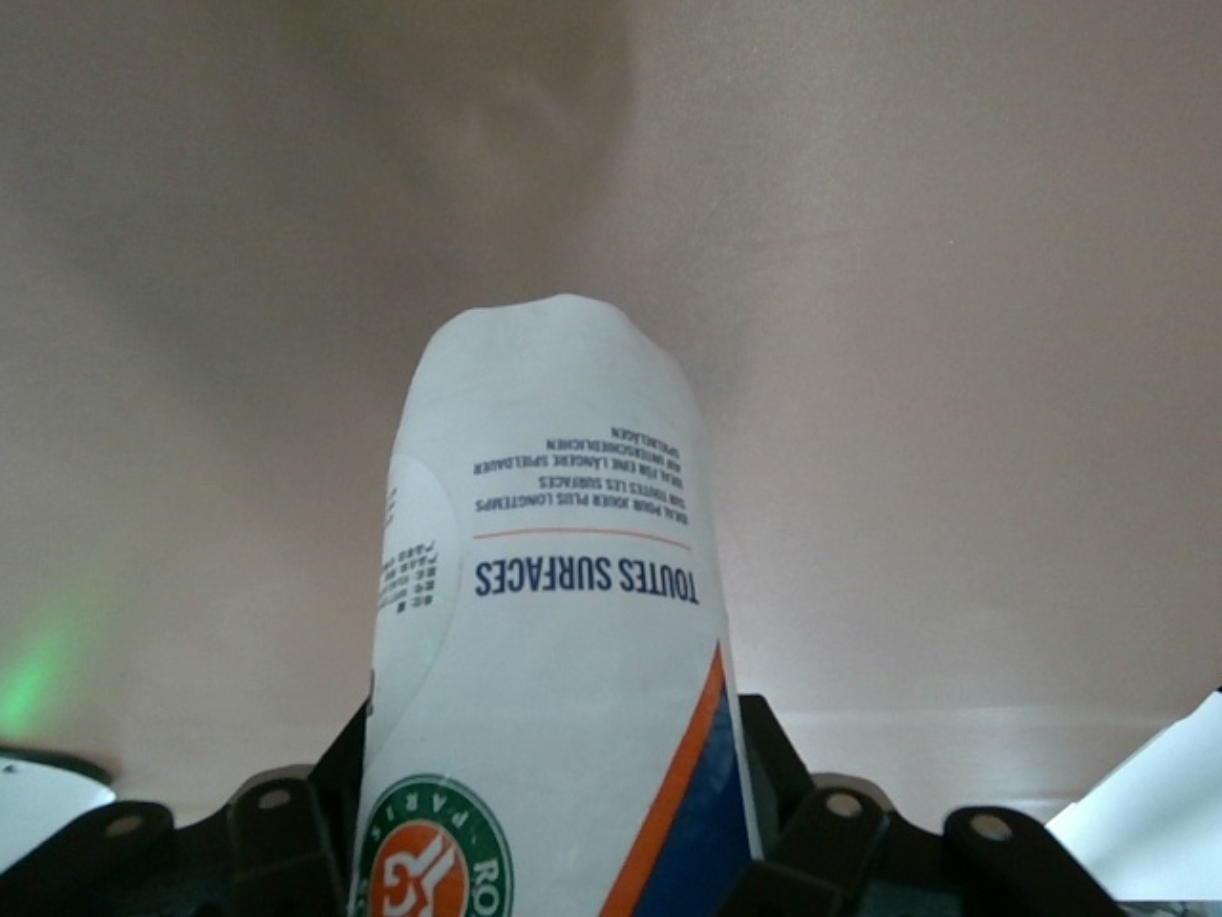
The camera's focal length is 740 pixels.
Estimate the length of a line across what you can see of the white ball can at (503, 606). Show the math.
Real size ≈ 6.2 cm
Endpoints: (380, 606), (722, 606)
Size in the image = 722 - 380 = 342 px
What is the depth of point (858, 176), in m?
0.24
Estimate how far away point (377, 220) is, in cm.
25.6
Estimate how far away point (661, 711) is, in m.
0.12
